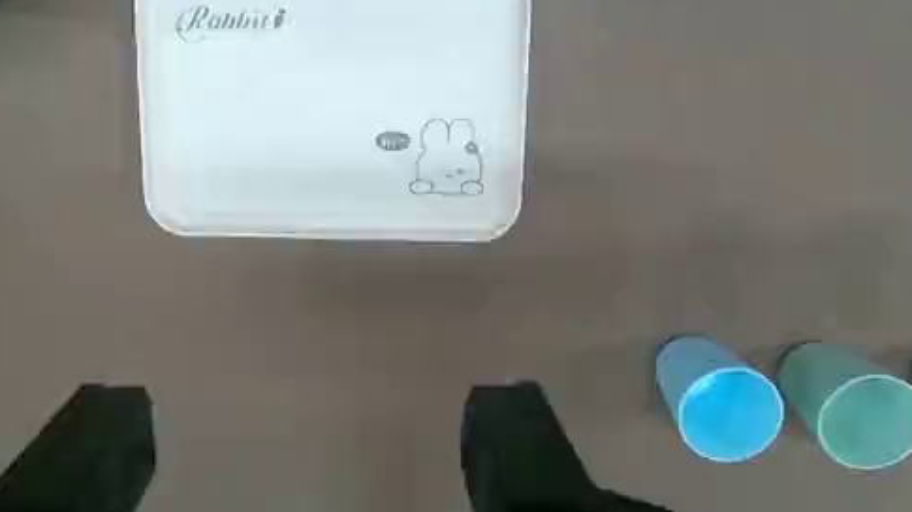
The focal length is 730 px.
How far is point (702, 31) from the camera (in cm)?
56.2
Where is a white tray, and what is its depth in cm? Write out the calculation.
Position in the image: (333, 100)
Endpoints: (138, 96), (525, 102)
Size in the image = sqrt((525 - 138)^2 + (102 - 96)^2) = 387 px
Physical size: about 31.1 cm
Distance from the camera = focal length * physical size / size in the image = 730 * 31.1 / 387 = 58.7 cm
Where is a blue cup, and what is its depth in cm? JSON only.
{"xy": [719, 401], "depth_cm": 57.5}
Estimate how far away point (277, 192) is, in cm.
60.1
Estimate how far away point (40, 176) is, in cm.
60.9
